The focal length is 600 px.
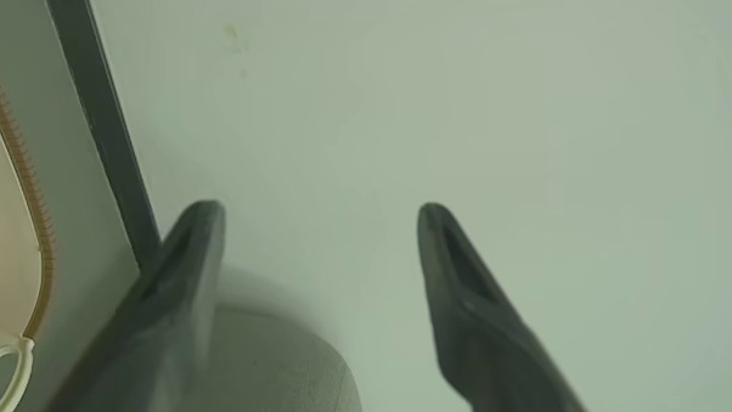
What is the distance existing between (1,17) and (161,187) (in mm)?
274

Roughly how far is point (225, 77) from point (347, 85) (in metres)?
0.137

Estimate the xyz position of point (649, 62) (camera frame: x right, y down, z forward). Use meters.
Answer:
(0.269, -0.136, 0.574)

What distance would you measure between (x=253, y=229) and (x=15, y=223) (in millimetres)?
357

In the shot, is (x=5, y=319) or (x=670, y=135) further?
(x=670, y=135)

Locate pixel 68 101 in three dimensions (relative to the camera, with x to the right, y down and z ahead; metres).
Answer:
(-0.352, -0.125, 0.664)

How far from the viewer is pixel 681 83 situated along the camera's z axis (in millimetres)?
580

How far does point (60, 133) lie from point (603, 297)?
679mm

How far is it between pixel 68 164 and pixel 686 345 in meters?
0.785

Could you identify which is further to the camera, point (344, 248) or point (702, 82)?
point (344, 248)

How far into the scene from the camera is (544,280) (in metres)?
0.736

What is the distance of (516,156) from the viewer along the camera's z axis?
0.652 m

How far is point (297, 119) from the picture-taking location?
66.1 centimetres

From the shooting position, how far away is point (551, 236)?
27.55 inches

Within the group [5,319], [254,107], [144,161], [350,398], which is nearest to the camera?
[5,319]

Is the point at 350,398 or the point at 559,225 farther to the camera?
the point at 350,398

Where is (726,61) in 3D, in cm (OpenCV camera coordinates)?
(33.3, -13.4, 56.2)

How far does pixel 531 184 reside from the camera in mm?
667

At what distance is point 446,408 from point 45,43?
747 mm

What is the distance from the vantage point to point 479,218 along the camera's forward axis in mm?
702

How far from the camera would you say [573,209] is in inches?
26.66

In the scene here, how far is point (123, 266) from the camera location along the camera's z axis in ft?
2.644

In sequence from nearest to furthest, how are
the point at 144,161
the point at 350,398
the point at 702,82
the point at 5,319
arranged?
the point at 5,319 < the point at 702,82 < the point at 144,161 < the point at 350,398
